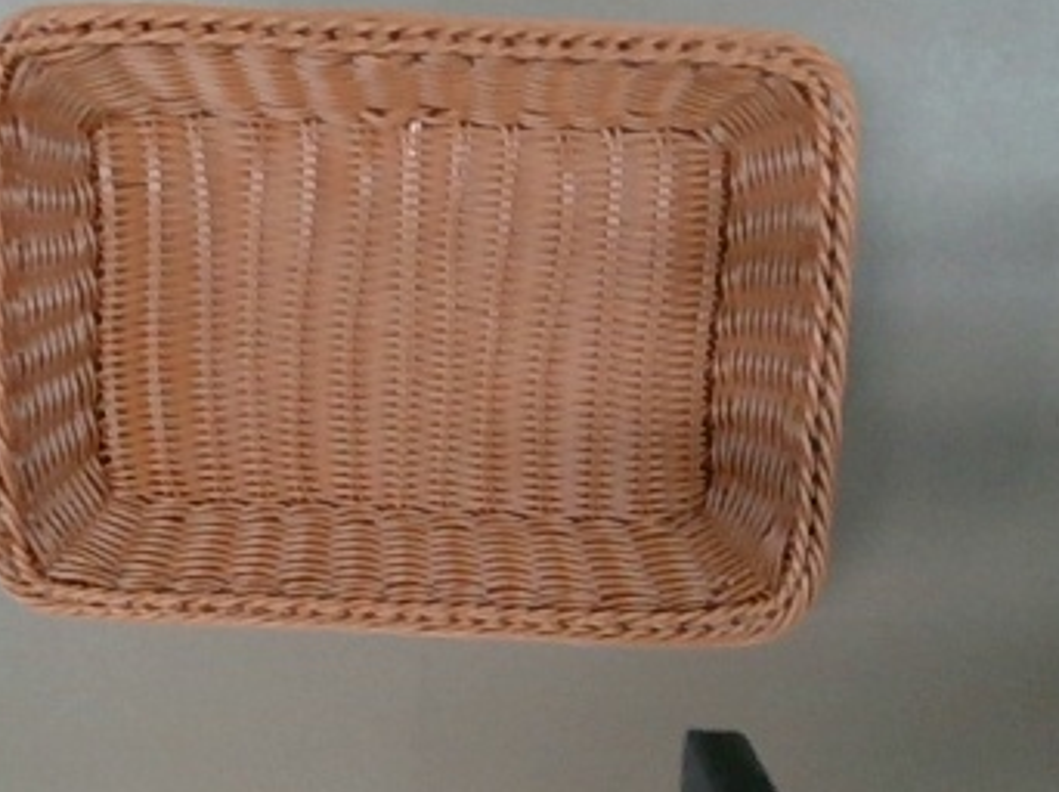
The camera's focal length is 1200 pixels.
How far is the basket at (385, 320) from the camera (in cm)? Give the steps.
Real size ~ 24.7 cm
Edges: (389, 627), (417, 15)
Size in the image = sqrt((417 - 389)**2 + (627 - 15)**2) = 613 px
Distance = focal length * real size / size in the image = 1200 * 24.7 / 613 = 48.4 cm
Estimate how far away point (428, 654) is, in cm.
55.9
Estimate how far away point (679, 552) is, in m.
0.528
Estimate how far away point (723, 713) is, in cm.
56.0
